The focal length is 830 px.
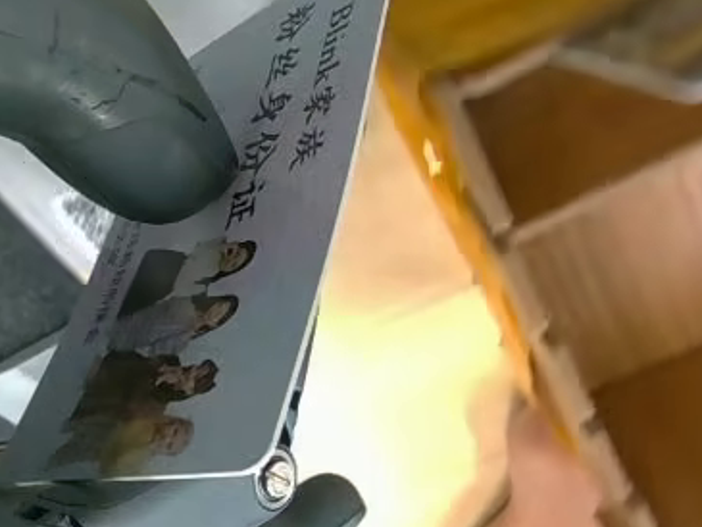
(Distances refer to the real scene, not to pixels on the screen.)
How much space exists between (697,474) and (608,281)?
0.055 metres

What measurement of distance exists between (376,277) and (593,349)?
0.295 feet

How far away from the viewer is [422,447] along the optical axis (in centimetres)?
41.1

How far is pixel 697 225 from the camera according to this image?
243 millimetres

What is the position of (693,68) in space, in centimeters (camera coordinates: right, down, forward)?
(4.4, -2.6, 12.2)

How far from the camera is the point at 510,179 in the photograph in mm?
185

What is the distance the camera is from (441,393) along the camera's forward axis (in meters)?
0.384

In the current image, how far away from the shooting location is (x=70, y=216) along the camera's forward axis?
0.208 m

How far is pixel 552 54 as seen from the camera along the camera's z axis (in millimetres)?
164

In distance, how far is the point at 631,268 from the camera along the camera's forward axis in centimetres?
24.5

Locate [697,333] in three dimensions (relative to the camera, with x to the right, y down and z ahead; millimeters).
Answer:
(96, 20, 257)

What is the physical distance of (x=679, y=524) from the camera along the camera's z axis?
23.1 cm

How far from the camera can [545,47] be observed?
6.43 inches

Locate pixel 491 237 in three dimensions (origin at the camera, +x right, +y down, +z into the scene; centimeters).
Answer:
(2.7, -0.5, 17.8)
